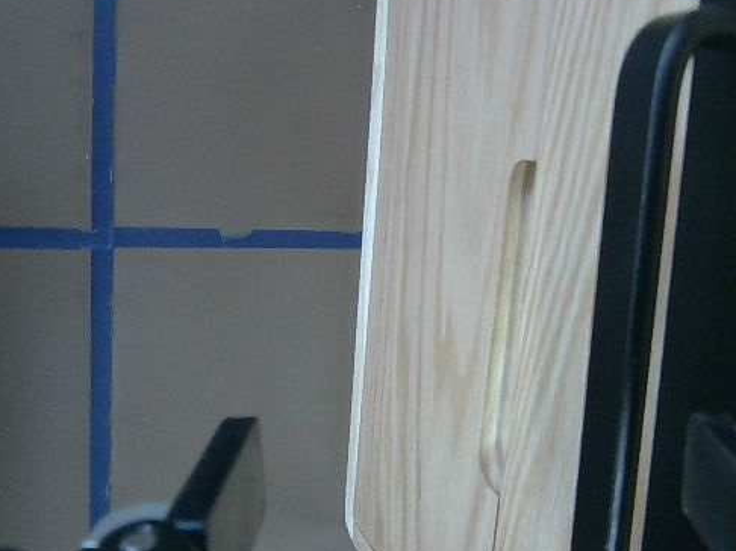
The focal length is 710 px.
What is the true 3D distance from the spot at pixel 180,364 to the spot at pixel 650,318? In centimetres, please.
27.7 cm

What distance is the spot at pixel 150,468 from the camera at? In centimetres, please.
37.7 cm

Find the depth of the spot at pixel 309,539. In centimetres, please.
41.9 cm

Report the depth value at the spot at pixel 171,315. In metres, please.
0.364 m

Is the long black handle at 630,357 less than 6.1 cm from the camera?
No

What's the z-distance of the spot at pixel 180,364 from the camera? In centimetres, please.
37.1 cm

